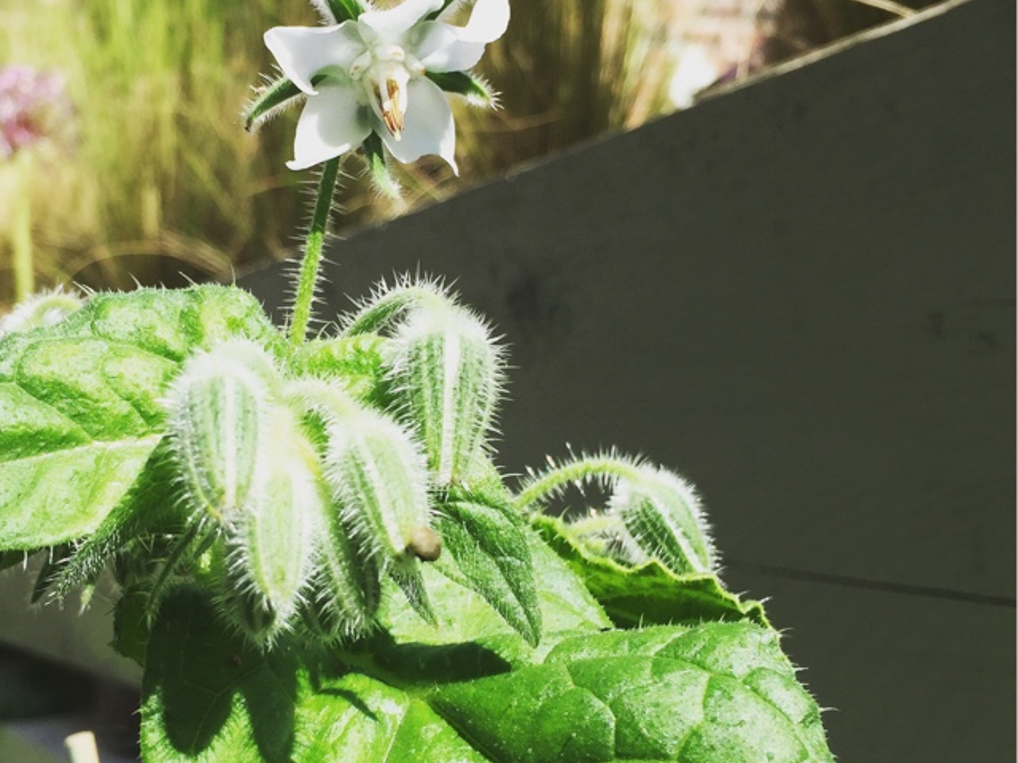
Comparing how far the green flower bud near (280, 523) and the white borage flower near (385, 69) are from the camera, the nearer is the green flower bud.
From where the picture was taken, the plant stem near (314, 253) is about 0.18 meters away.
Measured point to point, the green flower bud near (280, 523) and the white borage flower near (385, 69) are 0.06 meters apart.
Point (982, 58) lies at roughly 0.26 meters from the camera.
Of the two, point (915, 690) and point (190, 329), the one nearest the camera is point (190, 329).
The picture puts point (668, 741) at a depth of 0.16 meters.
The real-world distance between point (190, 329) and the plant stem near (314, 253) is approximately 0.02 meters.
